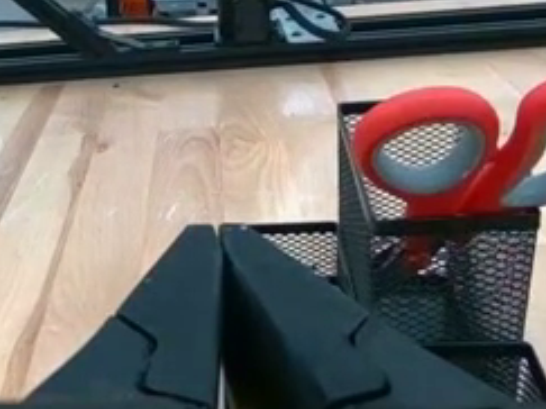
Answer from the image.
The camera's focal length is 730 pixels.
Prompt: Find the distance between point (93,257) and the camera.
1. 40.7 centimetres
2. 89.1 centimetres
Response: 1.

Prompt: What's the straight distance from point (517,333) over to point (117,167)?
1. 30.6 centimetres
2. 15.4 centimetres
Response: 1.

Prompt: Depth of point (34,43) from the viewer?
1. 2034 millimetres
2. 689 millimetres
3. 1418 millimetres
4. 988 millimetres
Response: 2.

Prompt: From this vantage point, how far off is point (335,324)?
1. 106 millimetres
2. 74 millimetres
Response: 2.

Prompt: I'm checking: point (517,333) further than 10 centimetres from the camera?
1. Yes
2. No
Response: 1.

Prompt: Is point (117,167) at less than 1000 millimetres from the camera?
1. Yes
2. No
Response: 1.

